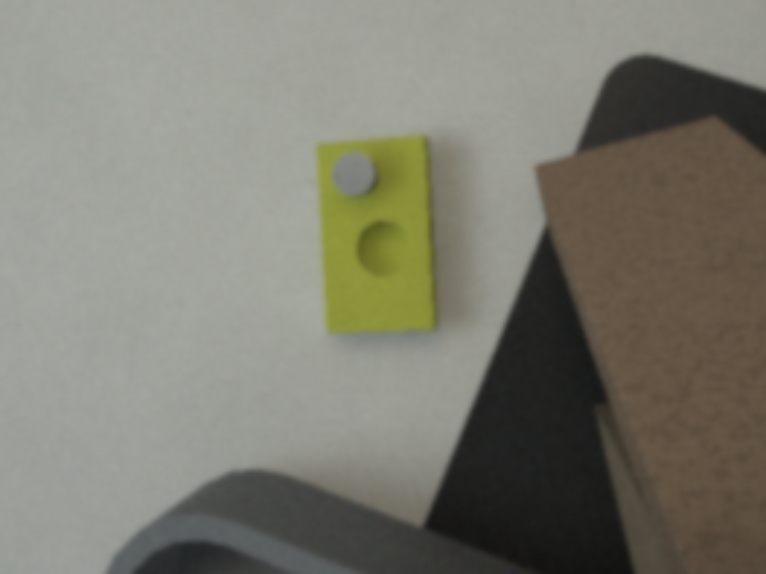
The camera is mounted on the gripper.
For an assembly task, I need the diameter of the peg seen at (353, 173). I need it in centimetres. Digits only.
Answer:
1.4
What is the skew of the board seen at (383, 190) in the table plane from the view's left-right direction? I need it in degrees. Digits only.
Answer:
87
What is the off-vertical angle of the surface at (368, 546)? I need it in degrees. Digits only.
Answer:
0
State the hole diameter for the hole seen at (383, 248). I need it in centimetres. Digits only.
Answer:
1.9
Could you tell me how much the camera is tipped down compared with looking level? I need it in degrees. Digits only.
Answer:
80
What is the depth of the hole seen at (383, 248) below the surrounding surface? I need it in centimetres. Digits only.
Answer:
0.7
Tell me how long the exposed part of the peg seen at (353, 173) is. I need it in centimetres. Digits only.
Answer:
0.8
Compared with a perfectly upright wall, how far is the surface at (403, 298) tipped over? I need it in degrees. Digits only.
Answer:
90
